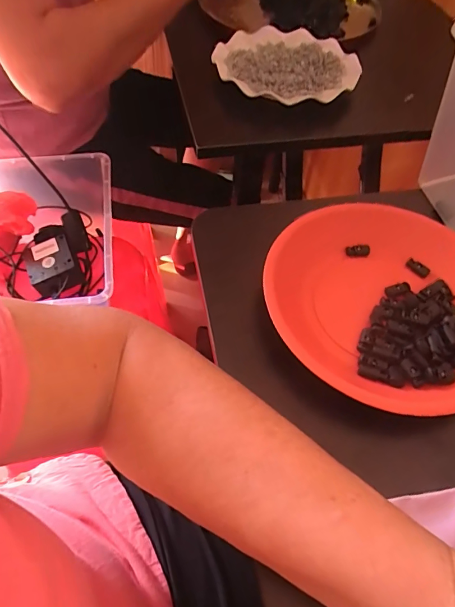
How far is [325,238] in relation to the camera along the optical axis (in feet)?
1.20

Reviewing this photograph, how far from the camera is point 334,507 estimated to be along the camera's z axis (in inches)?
7.18

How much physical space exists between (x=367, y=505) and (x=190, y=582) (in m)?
0.22

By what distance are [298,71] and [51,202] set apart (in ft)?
1.50

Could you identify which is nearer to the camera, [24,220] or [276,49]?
[276,49]

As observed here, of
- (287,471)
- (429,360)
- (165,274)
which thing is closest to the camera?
(287,471)

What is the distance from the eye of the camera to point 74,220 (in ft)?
2.34

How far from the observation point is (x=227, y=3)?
28.94 inches

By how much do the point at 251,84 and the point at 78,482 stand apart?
0.48 meters

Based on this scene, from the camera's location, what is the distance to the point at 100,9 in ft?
1.53

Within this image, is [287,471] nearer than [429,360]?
Yes

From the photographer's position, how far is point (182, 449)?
21.2cm

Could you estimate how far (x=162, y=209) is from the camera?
81.9cm

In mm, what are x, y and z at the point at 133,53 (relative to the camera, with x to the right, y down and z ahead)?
(-119, -319, 516)

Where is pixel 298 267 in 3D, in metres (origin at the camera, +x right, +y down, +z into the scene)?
(0.060, -0.031, 0.343)

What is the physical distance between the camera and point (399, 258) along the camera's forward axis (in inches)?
14.55

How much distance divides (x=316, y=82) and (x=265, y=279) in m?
0.33

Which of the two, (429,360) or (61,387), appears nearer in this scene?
(61,387)

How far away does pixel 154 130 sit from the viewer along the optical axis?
1.06 m

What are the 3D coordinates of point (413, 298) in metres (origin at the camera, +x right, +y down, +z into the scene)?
(0.155, -0.004, 0.338)

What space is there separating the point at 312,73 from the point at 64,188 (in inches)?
18.63

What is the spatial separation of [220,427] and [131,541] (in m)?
0.20

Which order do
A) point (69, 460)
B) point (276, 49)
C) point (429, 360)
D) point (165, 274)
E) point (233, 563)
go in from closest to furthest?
point (429, 360)
point (233, 563)
point (69, 460)
point (276, 49)
point (165, 274)
